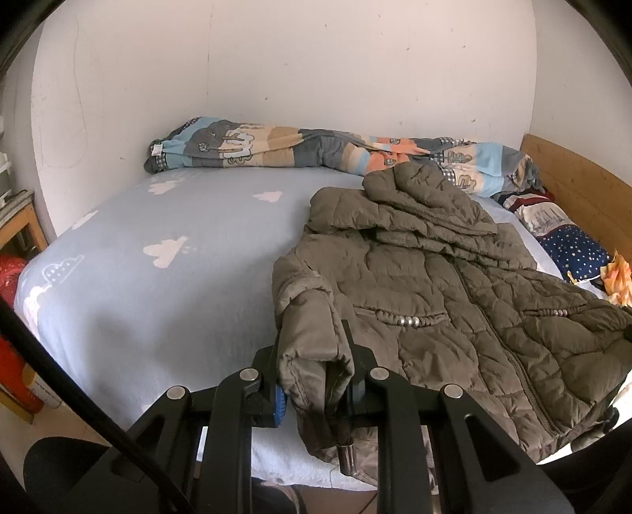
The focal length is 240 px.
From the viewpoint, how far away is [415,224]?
363 millimetres

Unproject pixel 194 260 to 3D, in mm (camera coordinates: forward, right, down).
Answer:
(377, -202, -8)

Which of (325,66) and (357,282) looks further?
(325,66)

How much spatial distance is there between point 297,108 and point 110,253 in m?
1.147

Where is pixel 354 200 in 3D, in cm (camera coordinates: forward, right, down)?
(41.9, 7.4, -11.6)

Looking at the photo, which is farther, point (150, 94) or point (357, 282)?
point (150, 94)

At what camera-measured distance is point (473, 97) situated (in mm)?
894

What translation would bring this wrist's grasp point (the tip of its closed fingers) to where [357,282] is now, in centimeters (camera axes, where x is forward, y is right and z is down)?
(17.4, 5.6, -1.3)

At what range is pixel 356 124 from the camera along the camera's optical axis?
1.130 meters

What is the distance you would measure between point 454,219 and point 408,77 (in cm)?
108.0

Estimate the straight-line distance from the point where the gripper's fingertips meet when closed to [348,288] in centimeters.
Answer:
16.4

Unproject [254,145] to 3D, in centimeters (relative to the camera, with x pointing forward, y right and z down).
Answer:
(80.6, -21.9, -44.6)

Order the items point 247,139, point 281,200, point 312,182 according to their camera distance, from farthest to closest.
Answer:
point 247,139, point 312,182, point 281,200

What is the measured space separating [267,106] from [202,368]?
52.11 inches

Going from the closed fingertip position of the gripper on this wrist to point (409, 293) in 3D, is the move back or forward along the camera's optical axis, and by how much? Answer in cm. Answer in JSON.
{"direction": "forward", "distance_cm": 16.6}

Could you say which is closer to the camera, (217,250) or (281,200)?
(217,250)

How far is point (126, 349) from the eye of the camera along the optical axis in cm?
22.6

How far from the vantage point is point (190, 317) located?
0.284 m

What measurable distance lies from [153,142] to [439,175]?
1034 mm

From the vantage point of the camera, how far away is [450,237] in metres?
0.367

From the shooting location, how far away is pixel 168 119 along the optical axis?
834mm

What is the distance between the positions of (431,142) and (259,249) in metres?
0.901

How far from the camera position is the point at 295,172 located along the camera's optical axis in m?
0.812

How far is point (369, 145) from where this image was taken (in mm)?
816

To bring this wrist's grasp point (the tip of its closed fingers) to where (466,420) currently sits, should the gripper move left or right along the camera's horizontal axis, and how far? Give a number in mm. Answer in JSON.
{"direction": "right", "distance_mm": 47}

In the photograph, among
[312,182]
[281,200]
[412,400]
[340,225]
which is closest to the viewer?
[412,400]

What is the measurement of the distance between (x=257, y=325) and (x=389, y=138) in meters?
0.948
